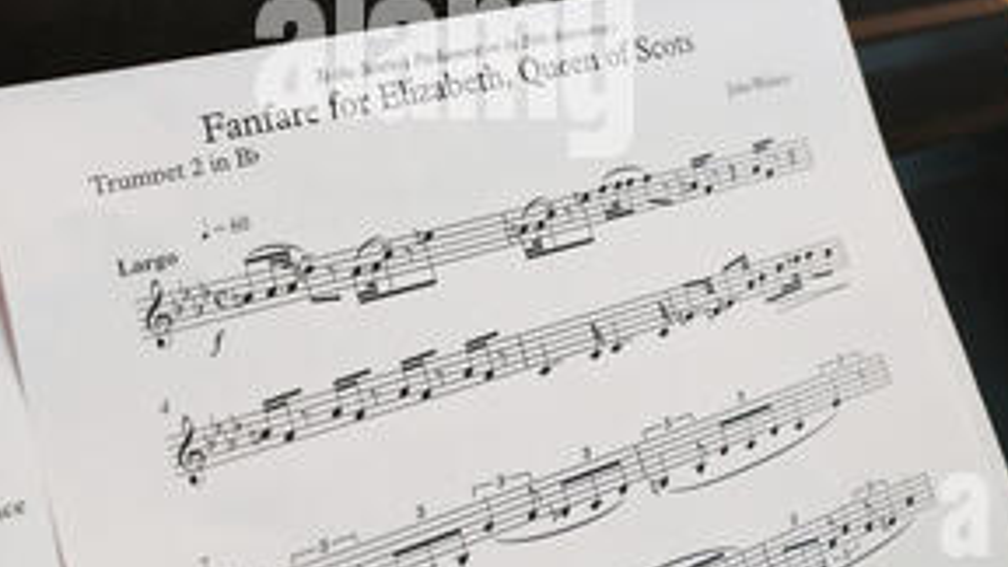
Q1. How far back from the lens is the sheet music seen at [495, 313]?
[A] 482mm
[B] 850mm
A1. A

